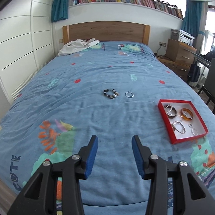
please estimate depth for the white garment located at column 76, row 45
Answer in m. Around 1.241 m.
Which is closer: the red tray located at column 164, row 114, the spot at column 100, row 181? Pretty sure it's the spot at column 100, row 181.
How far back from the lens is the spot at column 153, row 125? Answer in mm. The depth is 346 mm.
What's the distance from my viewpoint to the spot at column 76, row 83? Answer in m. Somewhere near 0.565 m.
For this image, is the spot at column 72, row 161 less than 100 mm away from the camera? Yep.
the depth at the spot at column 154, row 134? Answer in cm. 31.8 cm from the camera.
